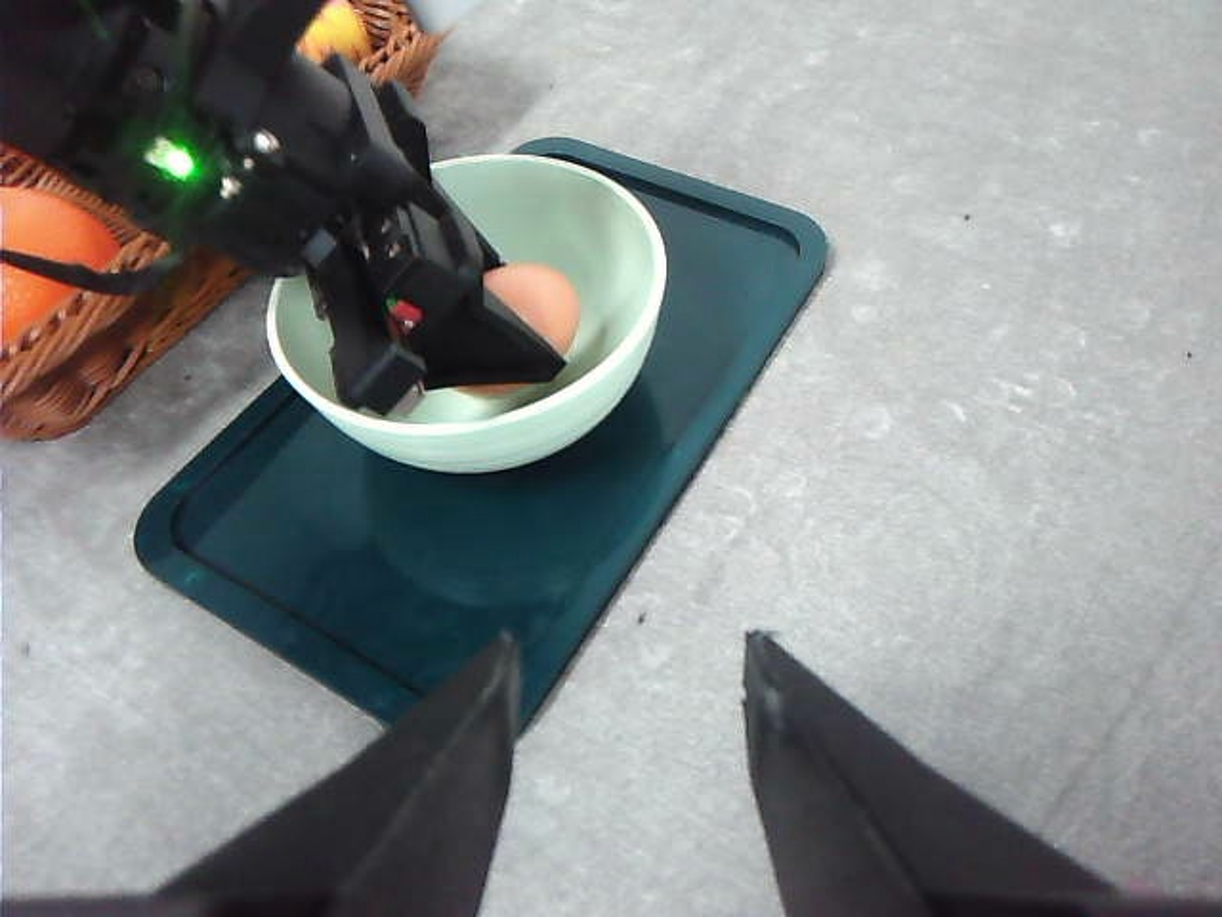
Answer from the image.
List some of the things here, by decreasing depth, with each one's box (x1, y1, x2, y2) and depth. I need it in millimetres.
1. yellow fruit: [298, 0, 372, 63]; 365 mm
2. light green bowl: [267, 155, 666, 472]; 321 mm
3. orange fruit: [0, 187, 120, 346]; 312 mm
4. brown wicker basket: [0, 0, 443, 439]; 311 mm
5. dark green tray: [136, 139, 827, 720]; 294 mm

